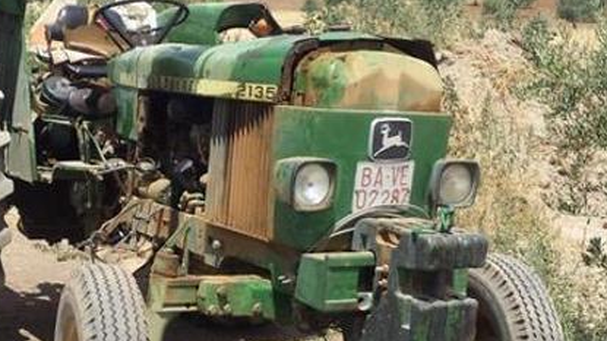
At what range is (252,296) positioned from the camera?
4.61 metres

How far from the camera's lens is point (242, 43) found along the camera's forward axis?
489 cm

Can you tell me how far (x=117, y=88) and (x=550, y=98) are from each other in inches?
117

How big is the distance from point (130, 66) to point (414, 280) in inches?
82.1

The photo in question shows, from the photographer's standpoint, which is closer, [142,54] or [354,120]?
[354,120]

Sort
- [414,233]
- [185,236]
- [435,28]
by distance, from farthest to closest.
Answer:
[435,28] → [185,236] → [414,233]

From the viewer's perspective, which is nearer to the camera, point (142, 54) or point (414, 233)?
point (414, 233)

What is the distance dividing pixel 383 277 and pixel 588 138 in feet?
9.82

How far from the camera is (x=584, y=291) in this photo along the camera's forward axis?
23.7 feet

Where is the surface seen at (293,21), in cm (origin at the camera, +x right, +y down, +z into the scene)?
(-28, -393, 3001)

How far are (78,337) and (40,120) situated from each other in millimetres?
2341

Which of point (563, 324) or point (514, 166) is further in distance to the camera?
point (514, 166)

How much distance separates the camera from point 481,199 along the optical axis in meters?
9.44

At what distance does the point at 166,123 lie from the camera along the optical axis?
5.49 m

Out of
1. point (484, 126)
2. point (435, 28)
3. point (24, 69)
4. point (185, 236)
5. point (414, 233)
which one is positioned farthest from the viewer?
point (435, 28)

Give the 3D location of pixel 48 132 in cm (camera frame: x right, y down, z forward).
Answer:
(-145, -22, 639)

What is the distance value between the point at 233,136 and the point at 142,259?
0.98m

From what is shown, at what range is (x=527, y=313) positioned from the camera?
4.68 meters

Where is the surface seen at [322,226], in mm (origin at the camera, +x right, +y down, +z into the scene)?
(72, 214, 4361)

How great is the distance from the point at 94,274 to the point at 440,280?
1.35 m

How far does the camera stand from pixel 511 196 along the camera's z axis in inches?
373

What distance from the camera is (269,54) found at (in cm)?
441

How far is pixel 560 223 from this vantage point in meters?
10.1
